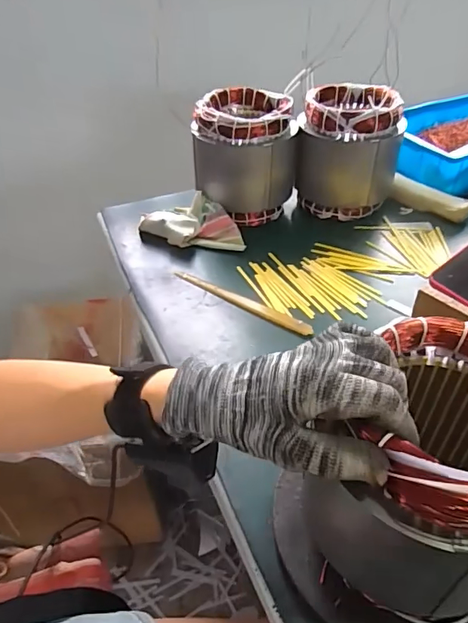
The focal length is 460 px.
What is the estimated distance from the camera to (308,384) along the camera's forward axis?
0.808ft

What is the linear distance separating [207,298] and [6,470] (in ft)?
1.79

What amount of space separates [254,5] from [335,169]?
495 millimetres

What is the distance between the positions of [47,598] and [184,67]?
113.9cm

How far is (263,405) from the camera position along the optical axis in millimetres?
255

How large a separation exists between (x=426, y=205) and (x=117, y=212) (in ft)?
1.61

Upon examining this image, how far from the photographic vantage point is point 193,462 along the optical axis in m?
0.32

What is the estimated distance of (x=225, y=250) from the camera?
0.68 meters

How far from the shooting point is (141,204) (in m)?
0.78

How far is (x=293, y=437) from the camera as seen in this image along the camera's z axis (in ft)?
0.82

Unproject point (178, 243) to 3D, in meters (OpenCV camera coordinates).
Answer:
(-0.082, -0.093, 0.675)

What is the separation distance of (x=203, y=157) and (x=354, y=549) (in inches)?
21.45

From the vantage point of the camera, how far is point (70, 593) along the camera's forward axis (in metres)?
0.52

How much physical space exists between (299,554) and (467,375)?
18.4 cm

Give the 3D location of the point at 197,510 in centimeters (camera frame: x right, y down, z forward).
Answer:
(-8.8, 48.5, 108.3)

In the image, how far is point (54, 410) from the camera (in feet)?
1.06

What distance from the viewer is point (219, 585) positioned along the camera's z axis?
994 millimetres

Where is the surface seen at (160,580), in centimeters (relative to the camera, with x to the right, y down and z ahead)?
(-16.6, 60.9, 99.9)
